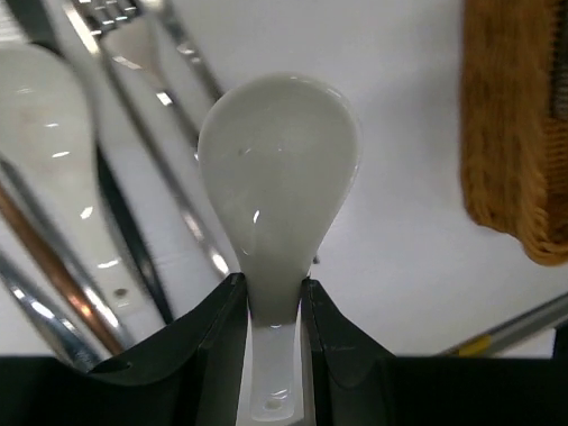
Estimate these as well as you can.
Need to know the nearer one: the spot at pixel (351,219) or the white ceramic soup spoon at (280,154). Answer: The white ceramic soup spoon at (280,154)
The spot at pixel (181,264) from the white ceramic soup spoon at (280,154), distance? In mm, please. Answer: Approx. 137 mm
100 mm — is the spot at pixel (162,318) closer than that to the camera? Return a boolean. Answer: False
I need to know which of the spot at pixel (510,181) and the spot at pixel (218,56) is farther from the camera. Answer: The spot at pixel (510,181)
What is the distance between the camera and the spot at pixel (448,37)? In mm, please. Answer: Approx. 261 mm
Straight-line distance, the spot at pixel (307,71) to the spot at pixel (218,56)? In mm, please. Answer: Approx. 47 mm
